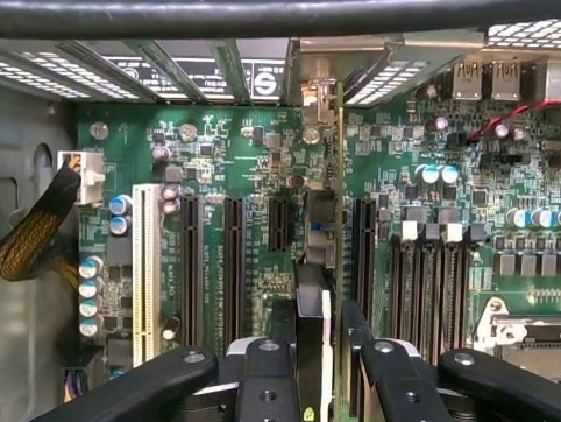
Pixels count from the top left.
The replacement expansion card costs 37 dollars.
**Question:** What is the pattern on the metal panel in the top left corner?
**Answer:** The metal panel has rows of small holes that form a perforated vent pattern.

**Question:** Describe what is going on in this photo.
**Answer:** The inside of a computer case is seen from above, with a green circuit board covered in slots, connectors and small components. Black gripper jaws reach in from the bottom edge, around a thin upright card near the middle. A bundle of cables runs to a white connector on the left.

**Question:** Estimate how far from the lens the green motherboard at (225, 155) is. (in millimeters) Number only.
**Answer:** 218

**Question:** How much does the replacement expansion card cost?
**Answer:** The replacement expansion card costs 37 dollars.

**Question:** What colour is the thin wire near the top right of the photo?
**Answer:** The thin wire near the top right is red.

